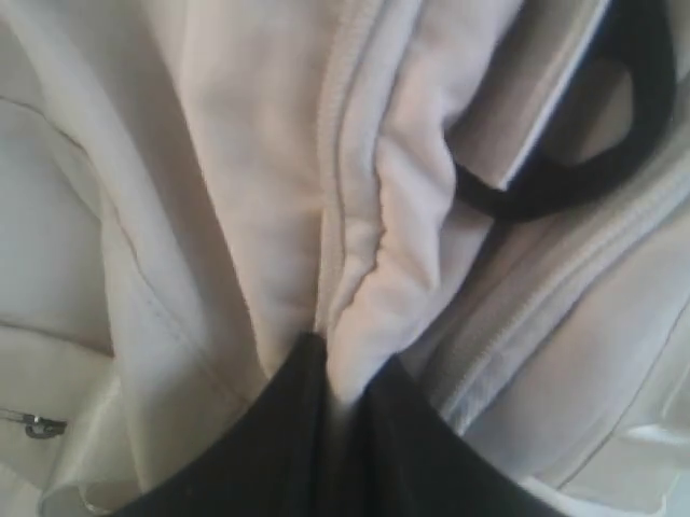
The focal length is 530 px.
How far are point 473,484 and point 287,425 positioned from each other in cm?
2.8

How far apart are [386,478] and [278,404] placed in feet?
0.078

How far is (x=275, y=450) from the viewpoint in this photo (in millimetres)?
72

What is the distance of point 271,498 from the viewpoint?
0.061m

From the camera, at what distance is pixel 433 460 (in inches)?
2.79

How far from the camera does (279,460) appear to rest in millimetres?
70

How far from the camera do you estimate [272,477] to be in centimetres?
6.5

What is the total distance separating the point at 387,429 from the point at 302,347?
0.102ft

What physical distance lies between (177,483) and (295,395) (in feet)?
0.088

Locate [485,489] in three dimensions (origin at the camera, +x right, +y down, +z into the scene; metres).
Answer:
(0.017, 0.030, 0.064)

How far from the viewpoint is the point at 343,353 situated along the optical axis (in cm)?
9.7

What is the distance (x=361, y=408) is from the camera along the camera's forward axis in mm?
90

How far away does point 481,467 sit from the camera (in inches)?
2.79

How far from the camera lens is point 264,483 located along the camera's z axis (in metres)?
0.064

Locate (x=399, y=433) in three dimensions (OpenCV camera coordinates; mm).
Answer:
(8, 29, 78)

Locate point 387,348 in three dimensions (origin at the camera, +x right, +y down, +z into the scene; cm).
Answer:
(0.8, 2.1, 9.7)

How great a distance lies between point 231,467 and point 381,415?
2.6 cm
